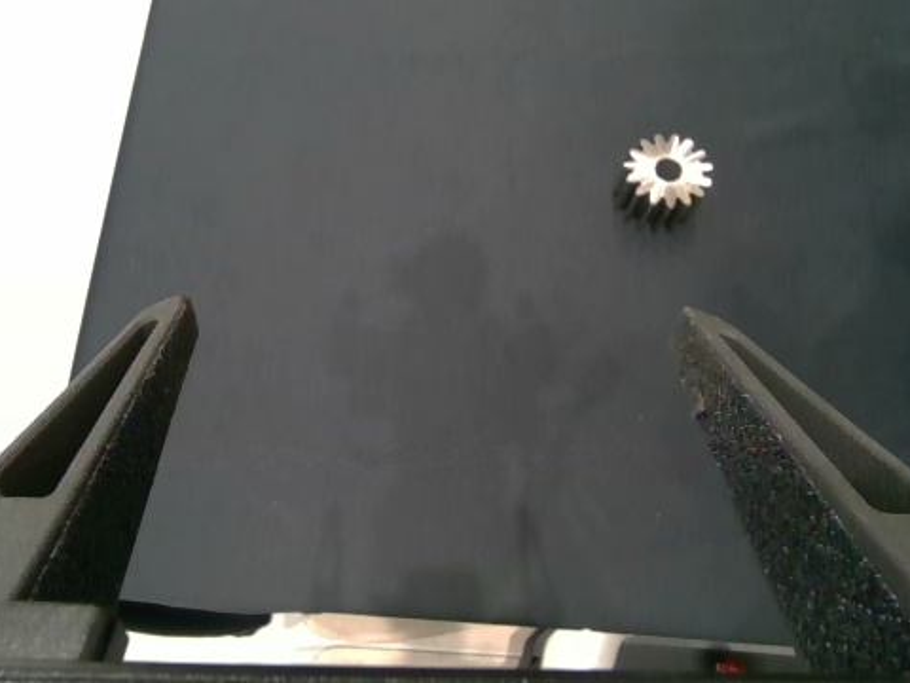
1. Tell me the width of the gear at pixel <658, 192> in the real world. (Unit: centimetres) No need to be exact.
About 5 cm.
2. What distance separates the gear at pixel <658, 192> from the camera? (Unit: centimetres) No need to be exact.
It's 36 cm away.
